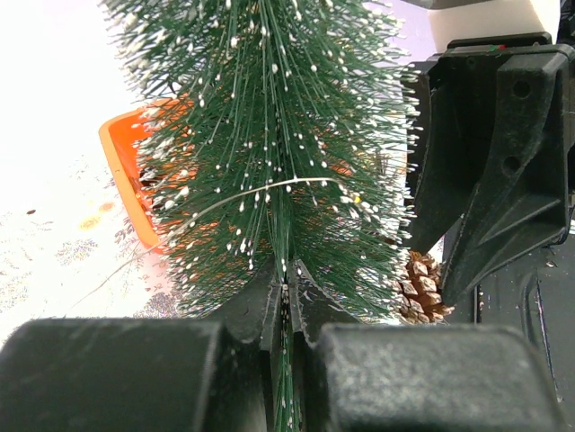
Work out how far point (160, 147) is from the camera's viewpoint. In centimeters, please. Leave out the unit. -> 11.3
How far is point (485, 303) away from point (94, 31) (centimeters)? Leave out the unit. -> 83.3
For this image, determine the depth of point (216, 158). In centimeters, please. Leave out the unit. -> 11.7
What is the range offset of point (94, 31) behind point (485, 303) (centimeters)? Leave out the unit. -> 30.9
